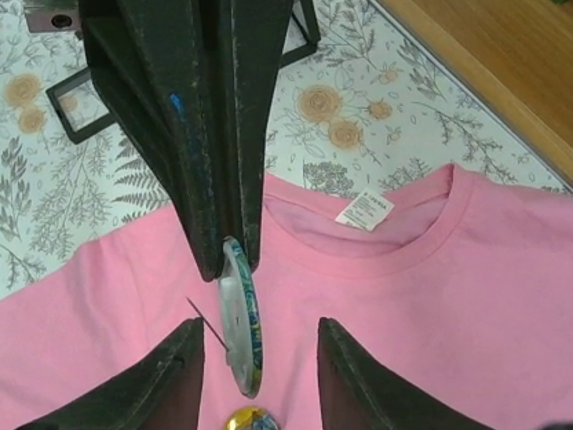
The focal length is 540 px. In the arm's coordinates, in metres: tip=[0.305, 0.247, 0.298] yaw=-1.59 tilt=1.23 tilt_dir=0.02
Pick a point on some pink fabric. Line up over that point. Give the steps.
Pink fabric: pixel (535, 309)
Going straight down, the gripper lands at: (259, 330)
Gap right in the image ≈ 0.173 m
Gap up in the image ≈ 0.073 m
Image right, in the arm's axes = (cos(yaw), sin(yaw)) = (cos(-1.59), sin(-1.59)) = (-0.019, -1.000)
Image up, in the arm's axes = (-sin(yaw), cos(yaw)) = (1.000, -0.019)
Move = gap right * image right + gap up * image up = 0.173 * (-0.019, -1.000) + 0.073 * (1.000, -0.019) = (0.070, -0.174) m
New position = tip + move = (0.305, 0.247) + (0.070, -0.174) = (0.375, 0.073) m
Length of the move = sqrt(0.070^2 + (-0.174)^2) = 0.188 m
Lined up to begin with (within 0.02 m)? 0.188 >= 0.02, so no
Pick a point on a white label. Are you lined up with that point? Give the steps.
White label: pixel (369, 207)
Going straight down, the gripper lands at: (259, 330)
Gap right in the image ≈ 0.054 m
Gap up in the image ≈ 0.164 m
Image right, in the arm's axes = (cos(yaw), sin(yaw)) = (cos(-1.59), sin(-1.59)) = (-0.019, -1.000)
Image up, in the arm's axes = (-sin(yaw), cos(yaw)) = (1.000, -0.019)
Move = gap right * image right + gap up * image up = 0.054 * (-0.019, -1.000) + 0.164 * (1.000, -0.019) = (0.163, -0.057) m
New position = tip + move = (0.305, 0.247) + (0.163, -0.057) = (0.468, 0.190) m
Length of the move = sqrt(0.163^2 + (-0.057)^2) = 0.173 m
Lined up (within 0.02 m)? 0.173 >= 0.02, so no
